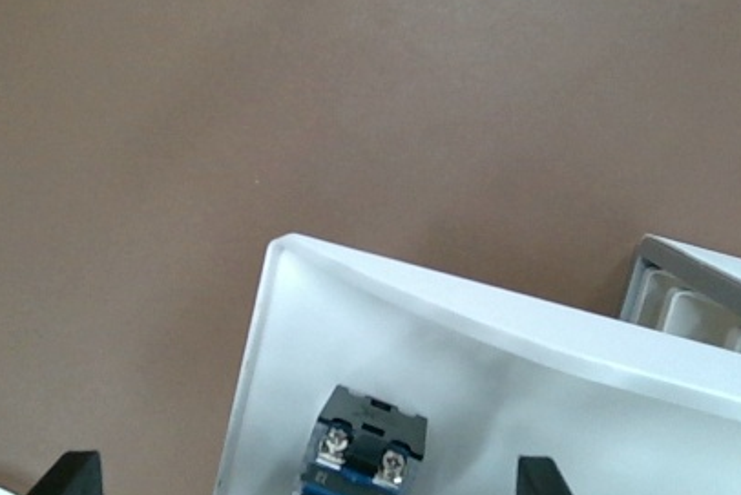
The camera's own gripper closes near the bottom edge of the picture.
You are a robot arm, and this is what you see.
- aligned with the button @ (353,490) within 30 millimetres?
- yes
